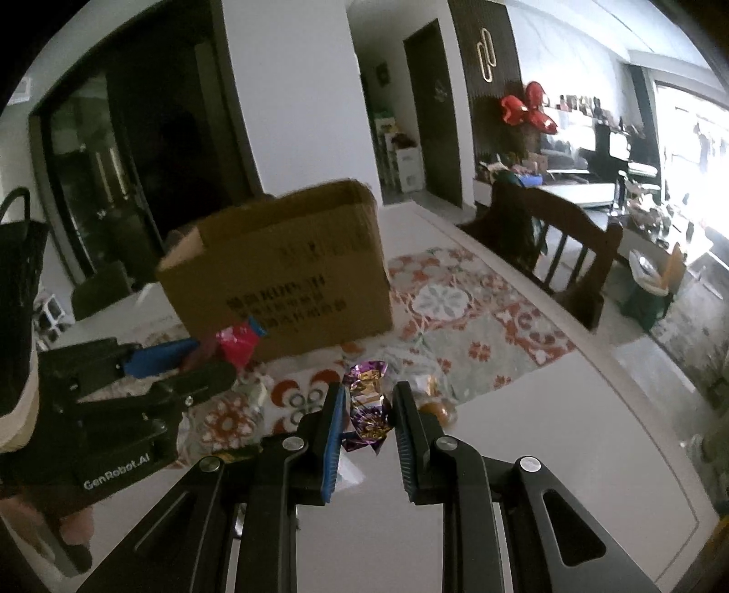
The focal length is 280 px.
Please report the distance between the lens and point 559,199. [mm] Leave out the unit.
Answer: 428
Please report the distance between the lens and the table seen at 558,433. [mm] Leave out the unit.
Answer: 184
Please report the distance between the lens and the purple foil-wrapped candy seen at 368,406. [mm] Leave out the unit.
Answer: 103
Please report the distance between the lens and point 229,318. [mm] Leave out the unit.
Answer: 269
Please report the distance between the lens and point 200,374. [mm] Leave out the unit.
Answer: 126
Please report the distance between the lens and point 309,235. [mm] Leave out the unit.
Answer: 234
